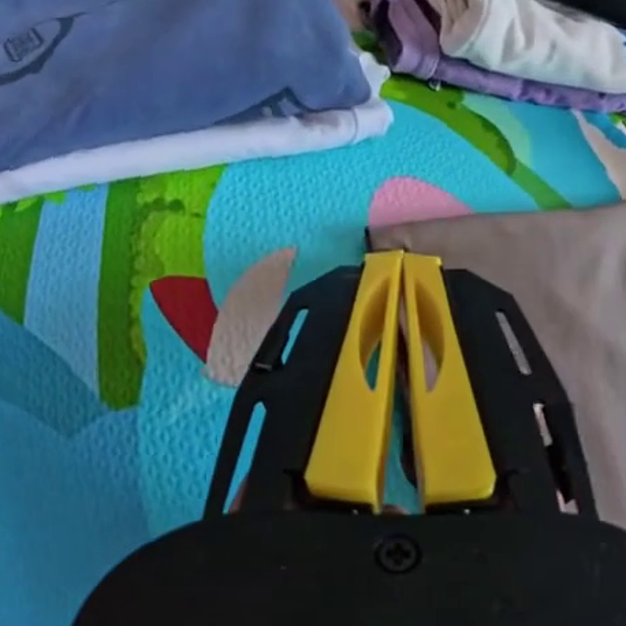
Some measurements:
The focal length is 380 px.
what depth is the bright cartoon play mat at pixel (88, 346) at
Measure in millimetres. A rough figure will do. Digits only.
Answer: 199
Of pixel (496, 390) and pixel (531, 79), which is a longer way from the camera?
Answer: pixel (531, 79)
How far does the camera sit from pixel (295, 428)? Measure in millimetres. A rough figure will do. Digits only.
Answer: 77
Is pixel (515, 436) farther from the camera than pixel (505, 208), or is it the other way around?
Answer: pixel (505, 208)
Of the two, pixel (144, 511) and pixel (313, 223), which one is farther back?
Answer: pixel (313, 223)
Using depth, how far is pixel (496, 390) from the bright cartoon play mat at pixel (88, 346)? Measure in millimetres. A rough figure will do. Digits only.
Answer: 205
